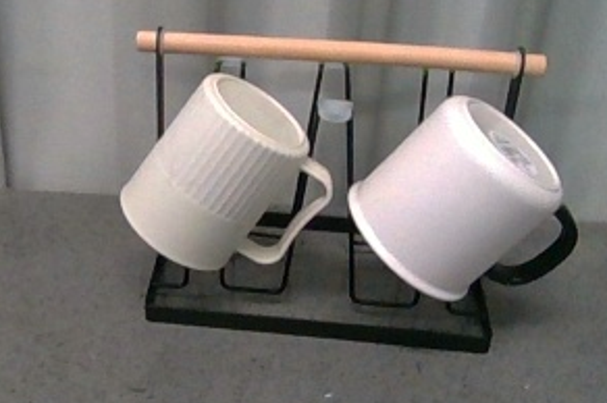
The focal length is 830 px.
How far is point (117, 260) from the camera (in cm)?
61.9
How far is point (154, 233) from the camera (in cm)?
49.9
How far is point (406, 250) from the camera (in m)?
0.470
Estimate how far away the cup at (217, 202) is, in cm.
50.2
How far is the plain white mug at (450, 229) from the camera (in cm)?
47.9
